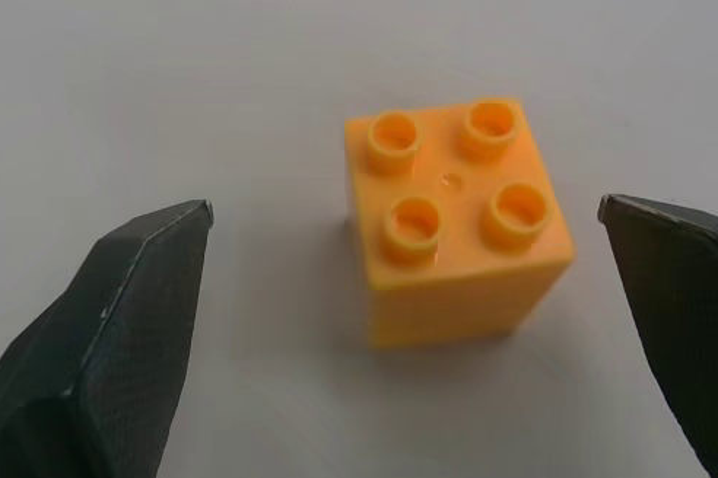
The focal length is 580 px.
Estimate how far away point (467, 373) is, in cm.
10.0
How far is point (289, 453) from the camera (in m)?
0.094
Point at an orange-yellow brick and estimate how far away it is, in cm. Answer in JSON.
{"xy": [453, 217], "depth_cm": 8.8}
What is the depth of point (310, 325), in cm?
10.4
